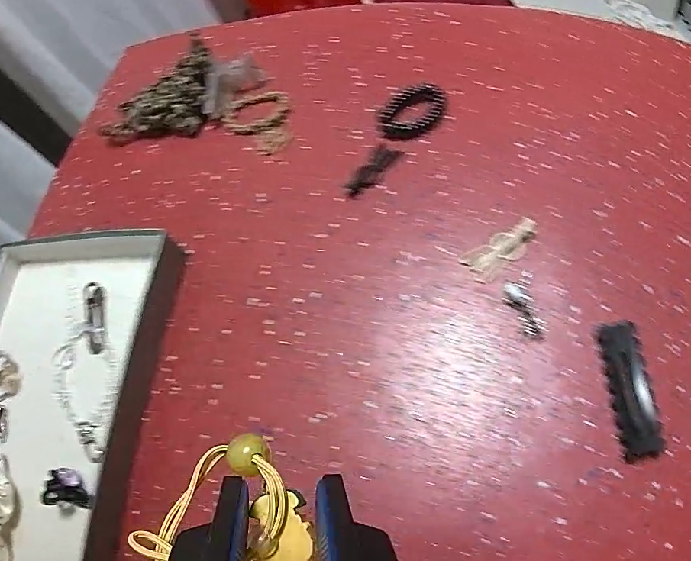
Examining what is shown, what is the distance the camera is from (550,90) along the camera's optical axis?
351mm

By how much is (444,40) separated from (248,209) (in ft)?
0.826

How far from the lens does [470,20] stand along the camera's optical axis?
0.412m

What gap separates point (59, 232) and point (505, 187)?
391 mm

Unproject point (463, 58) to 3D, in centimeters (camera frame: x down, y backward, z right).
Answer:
(-20.4, -38.5, 11.0)

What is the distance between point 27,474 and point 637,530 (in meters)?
0.427

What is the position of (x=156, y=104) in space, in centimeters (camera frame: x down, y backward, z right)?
(-17.3, -39.8, -16.9)

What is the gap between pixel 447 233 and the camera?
305 mm

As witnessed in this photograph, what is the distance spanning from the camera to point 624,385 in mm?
236

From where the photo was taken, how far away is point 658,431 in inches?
8.58

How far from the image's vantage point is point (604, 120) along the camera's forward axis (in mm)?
328

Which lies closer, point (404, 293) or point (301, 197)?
point (404, 293)

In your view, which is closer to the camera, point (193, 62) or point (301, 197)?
point (301, 197)

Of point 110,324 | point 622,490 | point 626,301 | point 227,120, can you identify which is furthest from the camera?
point 227,120

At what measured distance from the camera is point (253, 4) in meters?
1.090

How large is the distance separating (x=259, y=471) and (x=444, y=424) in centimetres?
15.3

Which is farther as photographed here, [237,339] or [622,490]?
[237,339]

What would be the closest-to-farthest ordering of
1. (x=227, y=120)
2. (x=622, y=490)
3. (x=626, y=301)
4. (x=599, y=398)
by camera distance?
(x=622, y=490) → (x=599, y=398) → (x=626, y=301) → (x=227, y=120)

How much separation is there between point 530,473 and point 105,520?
0.262 meters

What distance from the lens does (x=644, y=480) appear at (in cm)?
21.3

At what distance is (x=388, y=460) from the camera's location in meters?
0.248

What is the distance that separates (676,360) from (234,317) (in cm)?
29.1

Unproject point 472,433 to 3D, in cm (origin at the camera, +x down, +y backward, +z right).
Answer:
(8.2, -24.6, 7.3)
